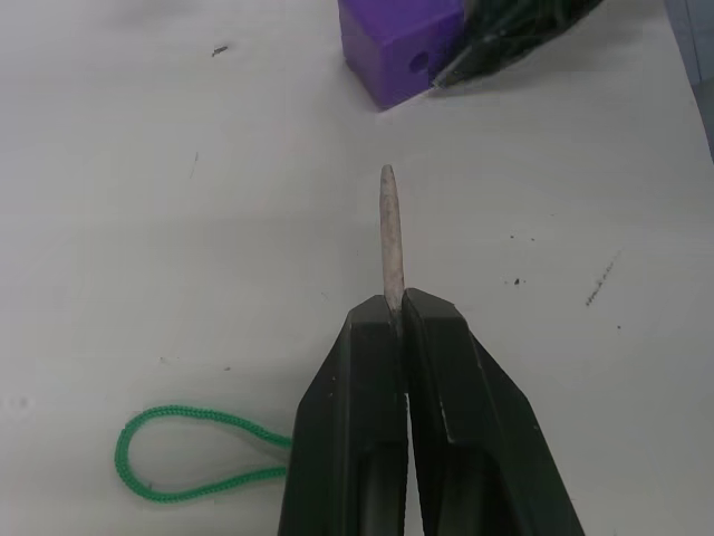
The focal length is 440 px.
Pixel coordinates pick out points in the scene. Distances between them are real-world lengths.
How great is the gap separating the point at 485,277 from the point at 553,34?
85 mm

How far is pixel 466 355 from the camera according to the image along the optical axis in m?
0.069

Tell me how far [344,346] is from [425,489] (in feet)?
0.083

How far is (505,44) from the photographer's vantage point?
13.9cm

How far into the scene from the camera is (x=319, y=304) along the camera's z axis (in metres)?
0.123

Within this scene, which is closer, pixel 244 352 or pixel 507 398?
pixel 507 398

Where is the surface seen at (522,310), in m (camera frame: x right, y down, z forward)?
(0.047, 0.012, 0.124)

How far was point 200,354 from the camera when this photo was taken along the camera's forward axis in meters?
0.121

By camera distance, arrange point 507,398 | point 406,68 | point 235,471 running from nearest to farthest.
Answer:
point 507,398 < point 235,471 < point 406,68

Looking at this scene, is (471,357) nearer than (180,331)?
Yes

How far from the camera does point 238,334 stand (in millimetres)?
122

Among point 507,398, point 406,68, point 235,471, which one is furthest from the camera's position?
point 406,68

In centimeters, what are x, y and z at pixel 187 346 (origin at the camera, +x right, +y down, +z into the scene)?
(-4.7, 2.2, 12.2)

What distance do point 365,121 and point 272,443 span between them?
0.104m

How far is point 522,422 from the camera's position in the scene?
62mm

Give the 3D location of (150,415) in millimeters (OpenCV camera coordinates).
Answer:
(-55, 39, 115)

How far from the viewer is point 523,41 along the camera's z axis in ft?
0.461

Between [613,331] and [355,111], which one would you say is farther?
[355,111]

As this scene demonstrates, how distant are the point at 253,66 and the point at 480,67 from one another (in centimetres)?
8.1

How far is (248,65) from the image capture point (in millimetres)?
161

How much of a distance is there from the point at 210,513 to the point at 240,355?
0.127 ft

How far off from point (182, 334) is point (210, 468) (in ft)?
0.120

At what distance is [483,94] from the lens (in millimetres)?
149
